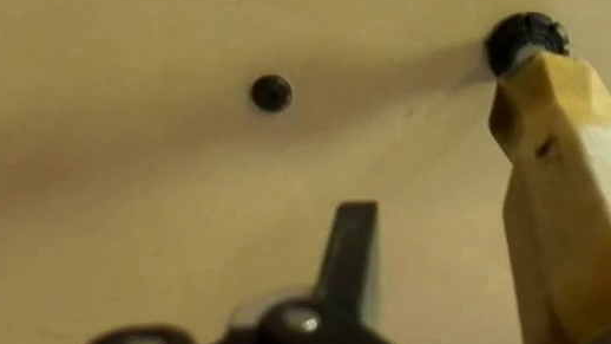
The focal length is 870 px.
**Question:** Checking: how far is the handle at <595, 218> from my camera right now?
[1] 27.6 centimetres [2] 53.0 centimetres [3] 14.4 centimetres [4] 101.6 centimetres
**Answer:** 3

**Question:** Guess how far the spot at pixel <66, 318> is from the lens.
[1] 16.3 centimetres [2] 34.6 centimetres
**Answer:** 2

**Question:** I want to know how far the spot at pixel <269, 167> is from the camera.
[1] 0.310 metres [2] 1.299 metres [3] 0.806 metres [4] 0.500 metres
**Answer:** 1

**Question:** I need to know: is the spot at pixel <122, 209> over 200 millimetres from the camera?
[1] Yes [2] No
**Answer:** 1

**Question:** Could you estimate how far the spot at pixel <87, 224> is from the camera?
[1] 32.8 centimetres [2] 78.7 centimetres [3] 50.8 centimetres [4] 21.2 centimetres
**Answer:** 1

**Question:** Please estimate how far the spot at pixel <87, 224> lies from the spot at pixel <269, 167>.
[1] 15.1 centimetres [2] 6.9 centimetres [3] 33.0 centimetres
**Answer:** 2

